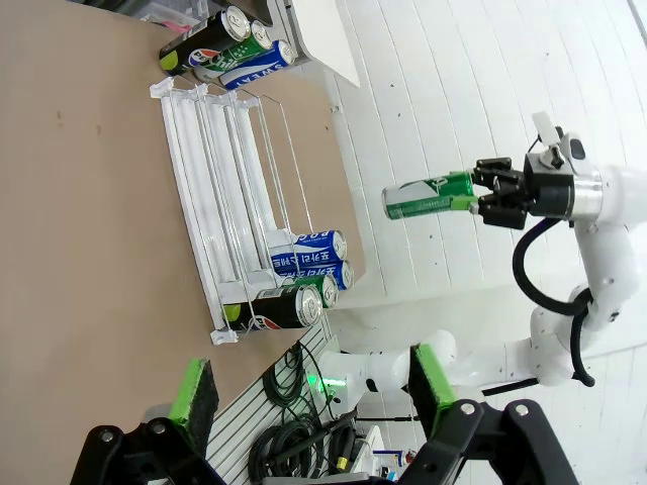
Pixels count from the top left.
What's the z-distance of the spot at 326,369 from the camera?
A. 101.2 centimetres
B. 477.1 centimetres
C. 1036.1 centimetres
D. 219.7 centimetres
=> A.
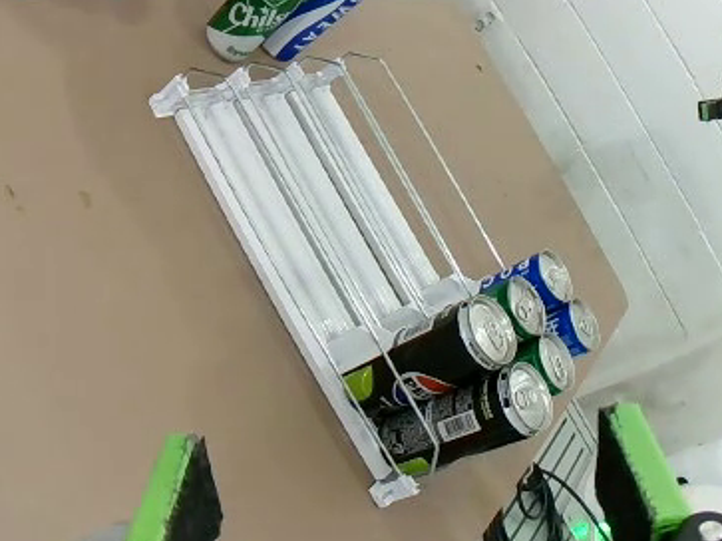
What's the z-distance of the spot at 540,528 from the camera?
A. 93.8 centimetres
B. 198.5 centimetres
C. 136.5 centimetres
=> A.
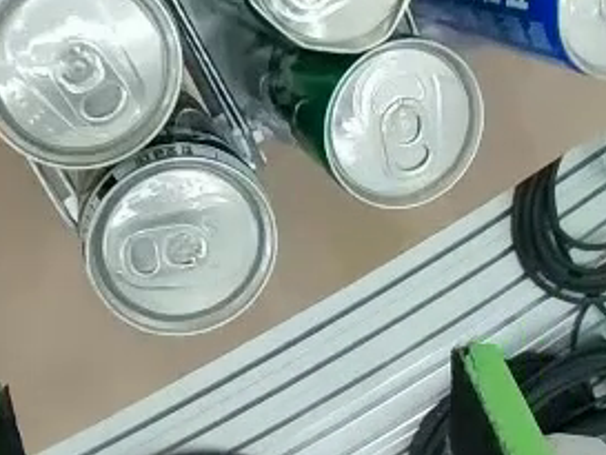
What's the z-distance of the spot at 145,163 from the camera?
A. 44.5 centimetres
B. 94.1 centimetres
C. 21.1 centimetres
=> C.
